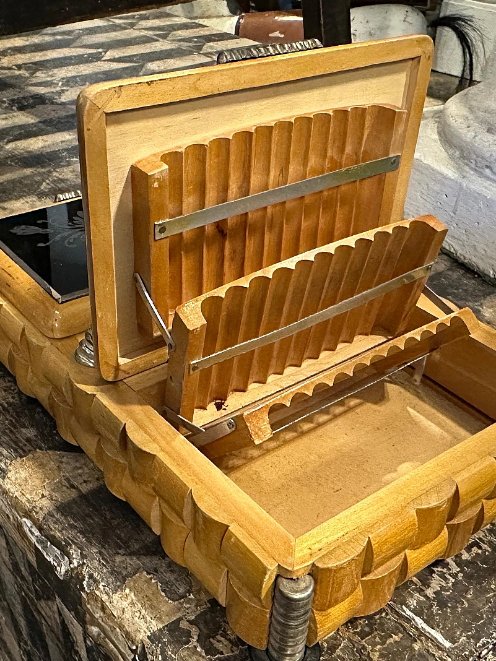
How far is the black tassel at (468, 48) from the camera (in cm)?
280.5
